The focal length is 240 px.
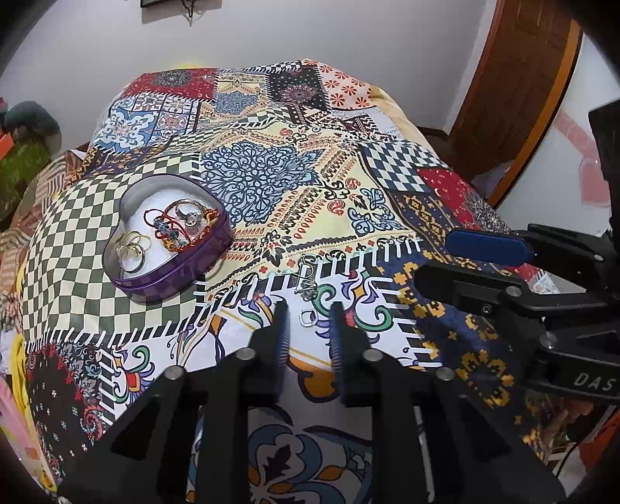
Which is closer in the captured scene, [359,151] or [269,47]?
[359,151]

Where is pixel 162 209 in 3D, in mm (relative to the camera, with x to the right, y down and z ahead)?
(-118, -32, 163)

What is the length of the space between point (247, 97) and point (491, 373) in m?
0.648

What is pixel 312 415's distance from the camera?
0.089 m

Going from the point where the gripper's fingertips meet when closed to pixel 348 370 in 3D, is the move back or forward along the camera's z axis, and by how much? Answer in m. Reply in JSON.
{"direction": "back", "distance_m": 0.056}

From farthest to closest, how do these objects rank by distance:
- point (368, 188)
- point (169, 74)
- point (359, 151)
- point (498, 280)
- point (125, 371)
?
point (169, 74)
point (359, 151)
point (368, 188)
point (125, 371)
point (498, 280)

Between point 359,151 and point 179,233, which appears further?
point 359,151

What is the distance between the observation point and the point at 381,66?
3.829 feet

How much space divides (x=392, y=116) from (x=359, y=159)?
1.296 ft

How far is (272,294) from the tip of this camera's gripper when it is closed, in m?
0.023

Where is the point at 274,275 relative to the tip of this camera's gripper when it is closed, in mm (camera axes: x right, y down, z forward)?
(-20, -20, 3)

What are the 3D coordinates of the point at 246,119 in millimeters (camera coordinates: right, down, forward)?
(-90, -182, 291)

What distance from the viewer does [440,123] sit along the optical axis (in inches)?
67.26

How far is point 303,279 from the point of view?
135 mm

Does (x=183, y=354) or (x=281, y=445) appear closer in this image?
(x=281, y=445)

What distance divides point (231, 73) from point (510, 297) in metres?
0.703

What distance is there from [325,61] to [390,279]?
146.7 centimetres

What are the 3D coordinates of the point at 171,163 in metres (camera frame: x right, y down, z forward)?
(-0.143, -0.089, 0.205)

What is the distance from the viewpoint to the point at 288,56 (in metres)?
1.001

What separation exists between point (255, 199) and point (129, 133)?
1.111 ft

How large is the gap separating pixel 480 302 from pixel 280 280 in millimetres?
102

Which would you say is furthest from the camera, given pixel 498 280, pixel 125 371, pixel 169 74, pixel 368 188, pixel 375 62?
pixel 375 62

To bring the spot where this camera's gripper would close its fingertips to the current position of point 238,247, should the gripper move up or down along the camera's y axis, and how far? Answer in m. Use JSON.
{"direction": "up", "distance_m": 0.036}

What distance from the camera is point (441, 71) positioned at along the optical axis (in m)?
1.230

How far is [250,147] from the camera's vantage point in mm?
243

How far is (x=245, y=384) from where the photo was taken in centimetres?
6.6

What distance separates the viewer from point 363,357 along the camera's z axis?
0.077 m
